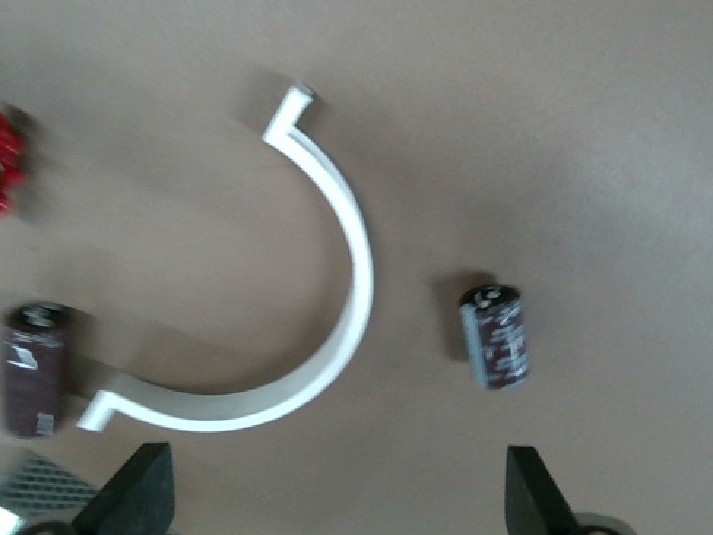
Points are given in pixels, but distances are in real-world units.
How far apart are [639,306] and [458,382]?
107mm

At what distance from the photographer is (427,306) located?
0.970 feet

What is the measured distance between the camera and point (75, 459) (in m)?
0.321

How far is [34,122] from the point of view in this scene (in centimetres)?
25.3

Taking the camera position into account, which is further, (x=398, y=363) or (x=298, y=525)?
(x=298, y=525)

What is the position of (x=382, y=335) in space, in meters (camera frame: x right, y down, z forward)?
(0.014, 0.036, 0.301)

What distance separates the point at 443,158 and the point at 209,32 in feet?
0.386

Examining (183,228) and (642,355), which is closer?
(183,228)

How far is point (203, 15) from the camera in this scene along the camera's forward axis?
240 millimetres

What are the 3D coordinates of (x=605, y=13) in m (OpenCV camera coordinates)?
(0.111, -0.113, 0.246)

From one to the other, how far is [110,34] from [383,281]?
0.166 m

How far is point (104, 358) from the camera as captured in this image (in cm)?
29.9

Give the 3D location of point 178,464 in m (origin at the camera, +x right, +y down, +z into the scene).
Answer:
(-0.101, 0.112, 0.325)

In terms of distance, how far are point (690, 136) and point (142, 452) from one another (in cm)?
27.3

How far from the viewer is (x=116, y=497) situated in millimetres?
122

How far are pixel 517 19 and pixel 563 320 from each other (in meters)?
0.155

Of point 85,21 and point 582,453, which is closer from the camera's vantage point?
point 85,21

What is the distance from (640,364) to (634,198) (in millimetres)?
100

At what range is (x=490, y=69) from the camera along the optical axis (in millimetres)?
253

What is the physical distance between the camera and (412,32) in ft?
0.806

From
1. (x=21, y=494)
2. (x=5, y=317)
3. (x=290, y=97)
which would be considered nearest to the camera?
(x=290, y=97)

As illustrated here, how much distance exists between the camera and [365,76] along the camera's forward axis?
252 mm

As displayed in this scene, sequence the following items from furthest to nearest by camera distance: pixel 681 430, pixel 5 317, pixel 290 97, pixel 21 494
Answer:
pixel 681 430, pixel 21 494, pixel 5 317, pixel 290 97
